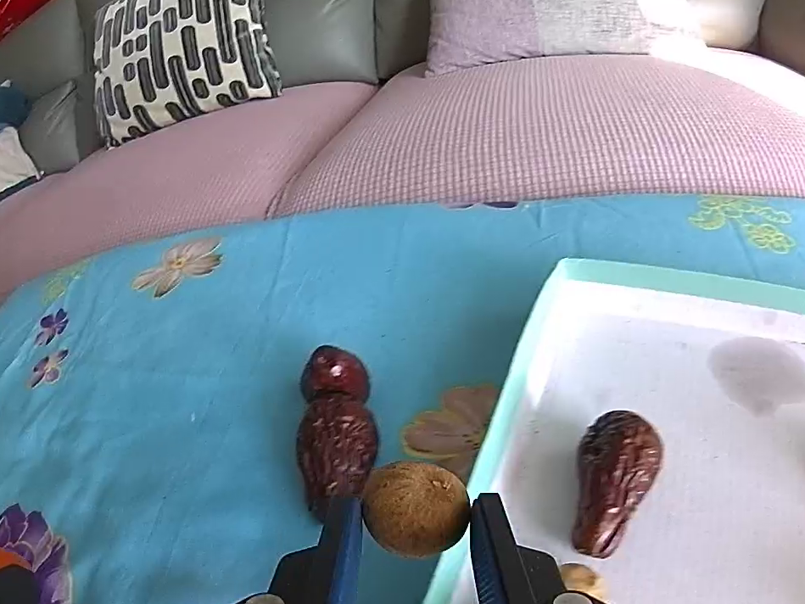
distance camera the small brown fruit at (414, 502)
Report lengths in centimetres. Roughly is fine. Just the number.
11

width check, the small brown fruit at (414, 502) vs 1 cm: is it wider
Yes.

